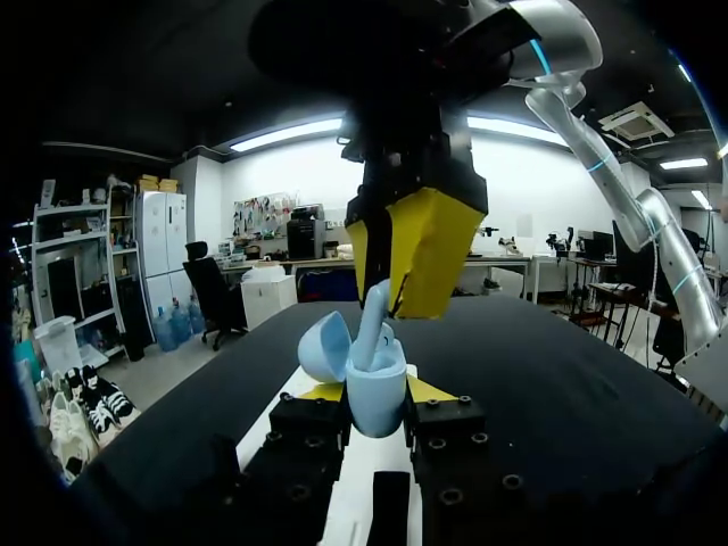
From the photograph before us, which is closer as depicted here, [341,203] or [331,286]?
[331,286]

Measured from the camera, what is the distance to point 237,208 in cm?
313.0

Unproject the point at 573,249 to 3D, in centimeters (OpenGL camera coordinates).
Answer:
(273.8, 52.3, -256.7)

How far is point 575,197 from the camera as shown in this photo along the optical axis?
2625 mm

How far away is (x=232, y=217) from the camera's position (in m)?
3.156

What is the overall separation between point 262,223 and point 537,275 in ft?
12.388

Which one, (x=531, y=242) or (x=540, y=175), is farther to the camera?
(x=540, y=175)

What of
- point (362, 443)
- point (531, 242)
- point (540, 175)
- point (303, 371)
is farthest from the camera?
point (540, 175)

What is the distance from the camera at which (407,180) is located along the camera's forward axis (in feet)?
0.206

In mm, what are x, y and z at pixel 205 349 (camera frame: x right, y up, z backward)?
(-1824, -659, -1950)

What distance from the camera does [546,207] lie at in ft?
8.892

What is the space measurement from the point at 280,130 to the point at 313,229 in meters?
1.436

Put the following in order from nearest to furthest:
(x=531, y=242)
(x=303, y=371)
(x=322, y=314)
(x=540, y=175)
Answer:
(x=303, y=371) < (x=322, y=314) < (x=531, y=242) < (x=540, y=175)

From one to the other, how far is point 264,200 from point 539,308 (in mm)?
3558

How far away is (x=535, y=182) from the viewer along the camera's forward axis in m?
2.682

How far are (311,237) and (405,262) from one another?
108.68 inches

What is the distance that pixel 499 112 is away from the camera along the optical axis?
7.213 ft

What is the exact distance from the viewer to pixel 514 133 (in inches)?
101.00

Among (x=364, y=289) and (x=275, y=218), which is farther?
(x=275, y=218)

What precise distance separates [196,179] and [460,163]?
3.967 metres

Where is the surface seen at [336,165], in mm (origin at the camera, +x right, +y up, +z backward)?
(-605, 1644, -2933)

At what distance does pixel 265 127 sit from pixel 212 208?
149.9cm

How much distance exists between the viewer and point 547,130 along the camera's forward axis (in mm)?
2134
